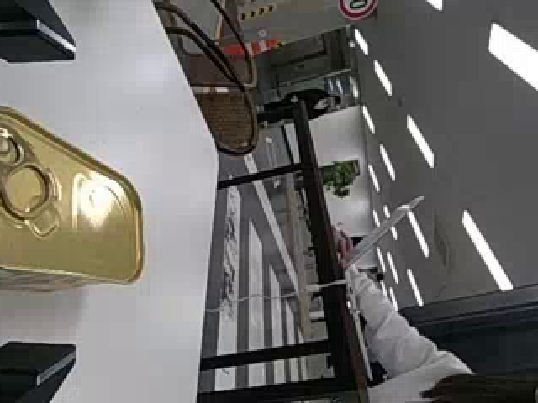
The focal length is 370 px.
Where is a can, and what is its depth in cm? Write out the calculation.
Position in the image: (54, 202)
Edges: (44, 274), (51, 133)
Size in the image = sqrt((51 - 44)^2 + (274 - 133)^2) = 141 px
Real size: about 5.5 cm
Depth = focal length * real size / size in the image = 370 * 5.5 / 141 = 14.4 cm
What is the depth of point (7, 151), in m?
0.121
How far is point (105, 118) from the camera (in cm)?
27.7
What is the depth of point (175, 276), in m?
0.334
